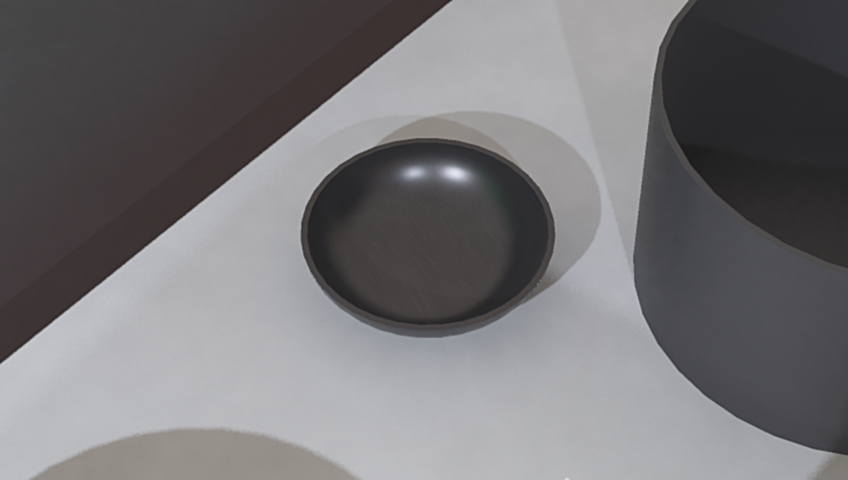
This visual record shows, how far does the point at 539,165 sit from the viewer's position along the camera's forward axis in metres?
0.760

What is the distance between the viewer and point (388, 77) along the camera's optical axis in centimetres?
80.1

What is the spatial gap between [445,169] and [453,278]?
5.8cm

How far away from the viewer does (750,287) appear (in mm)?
602

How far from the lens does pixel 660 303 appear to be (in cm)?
67.1

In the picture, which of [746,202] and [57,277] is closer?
[746,202]

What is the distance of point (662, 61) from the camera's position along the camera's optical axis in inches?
25.22

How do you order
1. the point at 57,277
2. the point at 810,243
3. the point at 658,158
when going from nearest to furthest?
the point at 658,158, the point at 810,243, the point at 57,277

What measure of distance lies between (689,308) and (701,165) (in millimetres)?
129

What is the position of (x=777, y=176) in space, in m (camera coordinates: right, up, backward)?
(0.170, 0.031, -0.750)

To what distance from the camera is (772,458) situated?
2.134 feet

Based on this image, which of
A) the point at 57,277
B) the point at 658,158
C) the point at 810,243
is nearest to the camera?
the point at 658,158

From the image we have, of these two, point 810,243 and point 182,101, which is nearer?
point 810,243

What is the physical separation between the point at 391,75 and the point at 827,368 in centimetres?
29.3

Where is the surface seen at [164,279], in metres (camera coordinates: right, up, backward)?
(-0.119, -0.018, -0.714)

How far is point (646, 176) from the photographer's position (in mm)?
660

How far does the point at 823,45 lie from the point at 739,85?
0.043m

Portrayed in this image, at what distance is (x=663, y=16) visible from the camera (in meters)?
0.832

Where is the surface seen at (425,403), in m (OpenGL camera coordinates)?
(0.001, -0.070, -0.669)

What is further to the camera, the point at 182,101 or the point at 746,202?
the point at 182,101

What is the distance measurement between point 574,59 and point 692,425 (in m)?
0.231

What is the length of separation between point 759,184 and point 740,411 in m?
0.135

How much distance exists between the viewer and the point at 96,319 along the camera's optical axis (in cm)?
69.9
